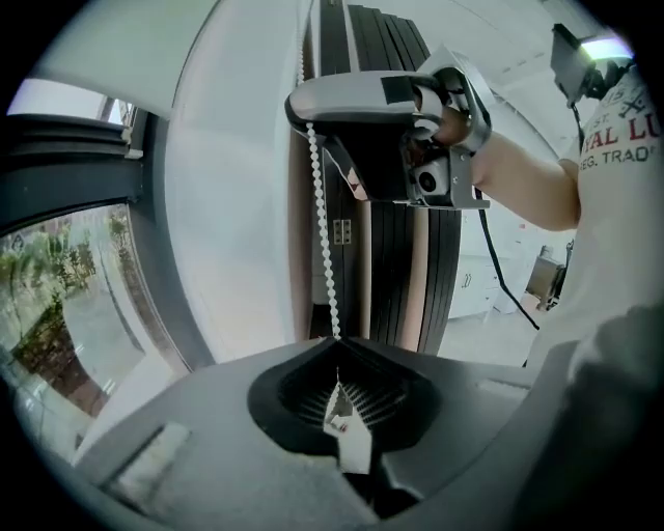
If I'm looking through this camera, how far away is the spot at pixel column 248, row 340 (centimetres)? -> 35.1 centimetres.
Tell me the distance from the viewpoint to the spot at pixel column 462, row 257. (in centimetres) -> 98.1 centimetres.
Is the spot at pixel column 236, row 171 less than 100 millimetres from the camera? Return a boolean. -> False
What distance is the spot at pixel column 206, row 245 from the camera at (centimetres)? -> 26.4 centimetres.
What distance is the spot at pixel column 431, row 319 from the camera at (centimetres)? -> 53.5 centimetres.
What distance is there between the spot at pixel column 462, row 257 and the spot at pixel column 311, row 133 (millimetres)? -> 1325 millimetres.
